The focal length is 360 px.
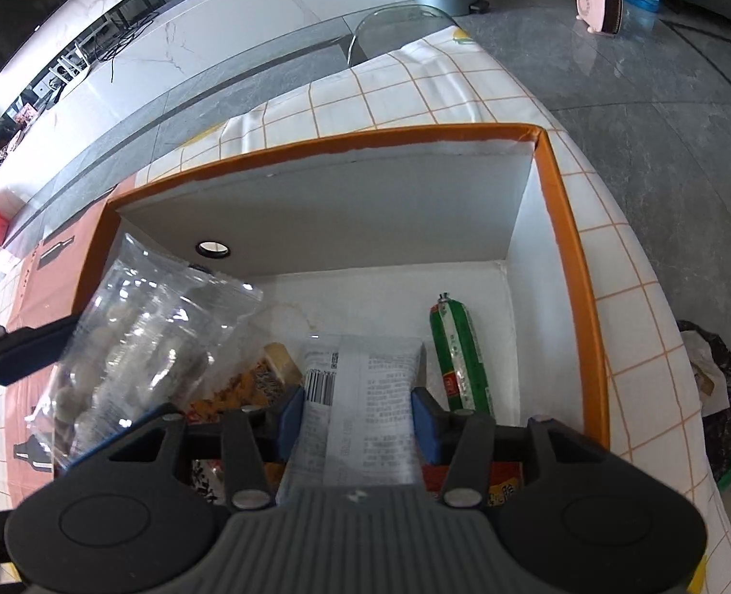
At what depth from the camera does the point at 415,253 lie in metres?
0.21

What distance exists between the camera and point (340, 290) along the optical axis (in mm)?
229

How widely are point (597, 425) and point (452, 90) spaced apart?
0.30m

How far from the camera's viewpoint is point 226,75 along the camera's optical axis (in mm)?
1111

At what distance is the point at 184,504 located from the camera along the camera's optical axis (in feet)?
0.16

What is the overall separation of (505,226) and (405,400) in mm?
106

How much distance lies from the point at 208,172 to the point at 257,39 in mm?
1426

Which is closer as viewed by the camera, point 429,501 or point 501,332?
point 429,501

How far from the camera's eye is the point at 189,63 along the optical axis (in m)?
1.11

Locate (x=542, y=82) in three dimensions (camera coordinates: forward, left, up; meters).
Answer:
(0.790, -0.496, 0.603)

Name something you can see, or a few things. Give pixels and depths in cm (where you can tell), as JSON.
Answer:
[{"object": "dark bag", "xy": [719, 409]}, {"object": "orange snack pack", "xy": [248, 385]}, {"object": "white printed packet", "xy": [363, 395], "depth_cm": 13.5}, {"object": "orange-checked tablecloth", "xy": [411, 97], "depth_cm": 28.2}, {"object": "green sausage", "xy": [462, 361], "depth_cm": 18.5}, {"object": "box", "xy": [575, 274], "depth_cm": 9.6}]

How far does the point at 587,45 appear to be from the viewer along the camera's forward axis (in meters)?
0.83

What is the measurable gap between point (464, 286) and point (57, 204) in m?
1.79

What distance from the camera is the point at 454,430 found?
0.09 m

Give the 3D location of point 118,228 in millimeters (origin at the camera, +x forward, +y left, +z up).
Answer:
(161, 134, 39)

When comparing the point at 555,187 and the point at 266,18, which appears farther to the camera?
the point at 266,18

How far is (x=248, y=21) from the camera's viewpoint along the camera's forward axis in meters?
1.04

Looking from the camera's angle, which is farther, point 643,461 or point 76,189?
point 76,189
